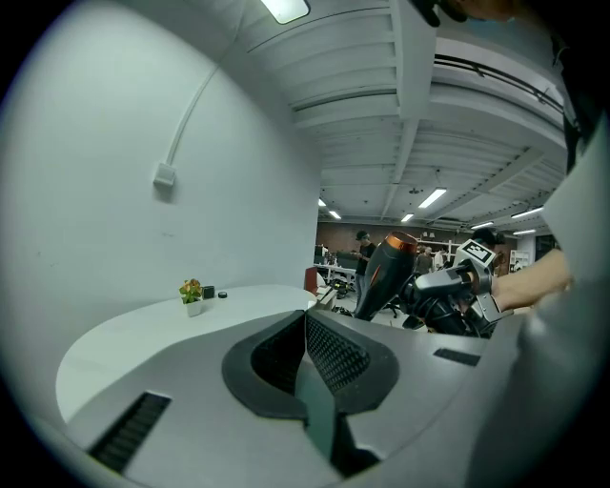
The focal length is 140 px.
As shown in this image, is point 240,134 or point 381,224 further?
point 381,224

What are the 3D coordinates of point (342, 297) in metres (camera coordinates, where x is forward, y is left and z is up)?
(3.483, -0.942, -1.411)

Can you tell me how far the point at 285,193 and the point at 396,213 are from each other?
15.560 ft

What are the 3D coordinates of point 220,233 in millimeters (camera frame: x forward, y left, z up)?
(755, 488, 56)

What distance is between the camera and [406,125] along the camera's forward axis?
3.535ft

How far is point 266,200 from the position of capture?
1092 millimetres

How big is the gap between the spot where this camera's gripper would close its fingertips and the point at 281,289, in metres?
0.95

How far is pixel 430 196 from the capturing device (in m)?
2.14

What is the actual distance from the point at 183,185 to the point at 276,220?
78.8 centimetres

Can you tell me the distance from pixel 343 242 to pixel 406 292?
4850mm

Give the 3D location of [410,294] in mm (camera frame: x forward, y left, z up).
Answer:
(212, -183, -92)

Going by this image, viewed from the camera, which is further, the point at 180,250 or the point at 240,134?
the point at 240,134

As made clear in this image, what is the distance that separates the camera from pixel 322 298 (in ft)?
5.41

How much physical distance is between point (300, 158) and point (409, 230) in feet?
16.90

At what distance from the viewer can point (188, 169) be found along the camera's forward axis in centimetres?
52.5

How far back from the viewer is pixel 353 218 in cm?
491.6

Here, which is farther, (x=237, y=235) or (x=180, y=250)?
(x=237, y=235)

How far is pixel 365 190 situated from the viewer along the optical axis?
3.36 meters

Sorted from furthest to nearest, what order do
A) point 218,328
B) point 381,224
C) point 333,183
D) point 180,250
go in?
1. point 381,224
2. point 333,183
3. point 180,250
4. point 218,328

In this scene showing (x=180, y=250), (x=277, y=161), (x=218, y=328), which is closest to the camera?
(x=218, y=328)

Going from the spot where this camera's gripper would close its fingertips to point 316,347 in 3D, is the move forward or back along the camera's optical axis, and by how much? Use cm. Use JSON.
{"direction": "back", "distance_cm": 2.1}

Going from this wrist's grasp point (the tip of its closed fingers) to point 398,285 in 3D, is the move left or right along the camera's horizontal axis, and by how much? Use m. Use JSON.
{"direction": "right", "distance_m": 0.170}

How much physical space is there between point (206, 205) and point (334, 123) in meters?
1.71

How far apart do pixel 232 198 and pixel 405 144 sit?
1924 mm

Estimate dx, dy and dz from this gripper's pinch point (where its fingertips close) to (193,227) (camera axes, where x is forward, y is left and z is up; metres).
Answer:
(0.493, 0.558, 0.130)

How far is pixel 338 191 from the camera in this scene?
3.67 meters

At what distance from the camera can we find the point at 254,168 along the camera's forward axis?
0.93 meters
